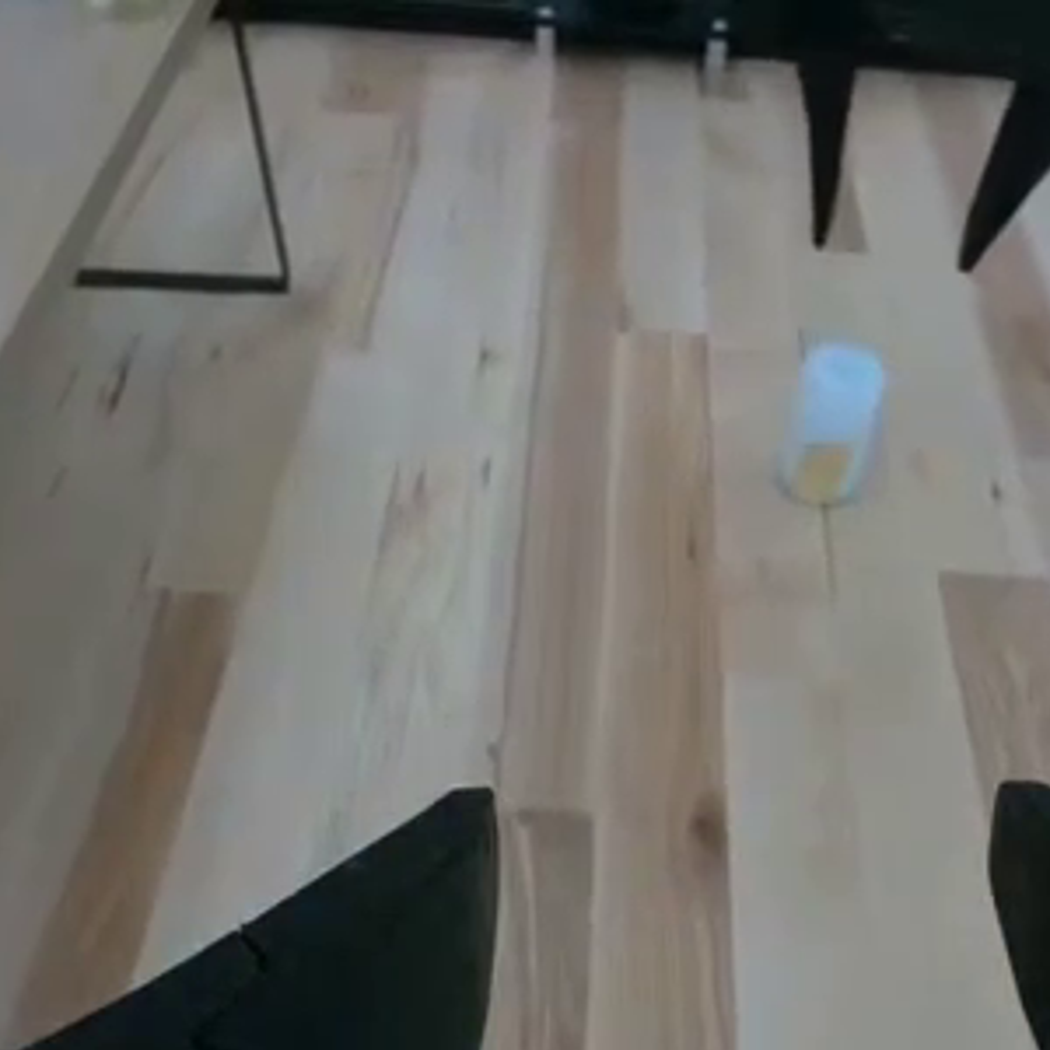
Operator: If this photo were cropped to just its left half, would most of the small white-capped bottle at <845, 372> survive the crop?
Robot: no
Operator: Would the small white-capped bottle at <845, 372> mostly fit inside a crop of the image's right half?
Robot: yes
